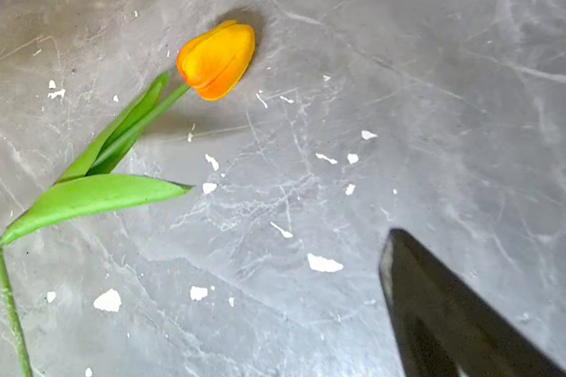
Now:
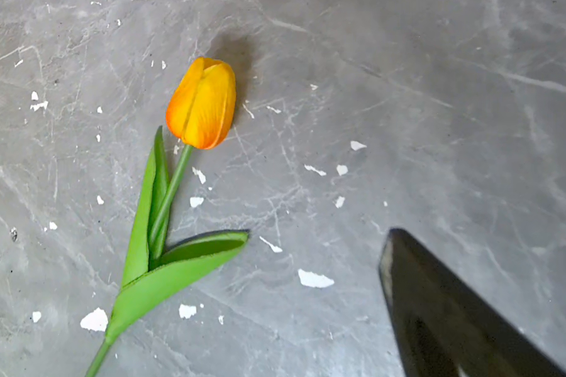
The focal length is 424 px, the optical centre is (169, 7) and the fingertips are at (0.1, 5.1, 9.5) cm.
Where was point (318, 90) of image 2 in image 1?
[331, 81]
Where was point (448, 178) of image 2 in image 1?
[457, 167]
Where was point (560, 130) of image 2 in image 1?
out of view
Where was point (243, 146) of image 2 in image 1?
[256, 135]
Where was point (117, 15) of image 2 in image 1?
[134, 6]
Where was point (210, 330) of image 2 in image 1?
[221, 311]
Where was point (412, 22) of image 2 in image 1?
[425, 16]
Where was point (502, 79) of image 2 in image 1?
[513, 72]
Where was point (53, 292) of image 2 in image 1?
[67, 273]
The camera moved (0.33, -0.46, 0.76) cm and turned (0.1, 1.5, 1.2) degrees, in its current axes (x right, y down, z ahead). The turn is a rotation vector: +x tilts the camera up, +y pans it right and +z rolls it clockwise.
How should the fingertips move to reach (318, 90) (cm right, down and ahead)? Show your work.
In image 1: (331, 81)
Lens distortion: small
With the camera's turn undone = (331, 81) rotated by (-0.1, -1.5, -1.2) degrees = (320, 78)
Shift in y = 78 - 90 = -12 px
Pixels from centre = 78 - 7 = 71 px
Depth = (focal length · move down - pixels from centre · move ahead) / shift = (424 · (-0.46) - 71 · 0.76) / (-12) = (-195.04 - 53.96) / (-12) = -249 / (-12) = 20.8 cm
Right of the camera ≈ 7.3 cm
Down from the camera ≈ 3.8 cm
Offset = (right, down, depth) - fingertips = (7.3, 3.8, 20.8) - (0.1, 5.1, 9.5) = (7.2, -1.3, 11.3) cm
If I closed now, would that point be between the fingertips? no
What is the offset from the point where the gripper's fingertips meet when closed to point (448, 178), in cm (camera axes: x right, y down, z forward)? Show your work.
In image 1: (457, 167)
Lens distortion: small
With the camera's turn undone = (457, 167) rotated by (-0.1, -1.5, -1.2) degrees = (444, 159)
Shift in y = 159 - 178 = -19 px
Pixels from centre = 159 - 7 = 152 px
Depth = (focal length · move down - pixels from centre · move ahead) / shift = (424 · (-0.46) - 152 · 0.76) / (-19) = (-195.04 - 115.52) / (-19) = -310.56 / (-19) = 16.3 cm
Right of the camera ≈ 10.7 cm
Down from the camera ≈ 6.2 cm
Offset = (right, down, depth) - fingertips = (10.7, 6.2, 16.3) - (0.1, 5.1, 9.5) = (10.6, 1.1, 6.8) cm
If I closed now, would that point be between the fingertips? no
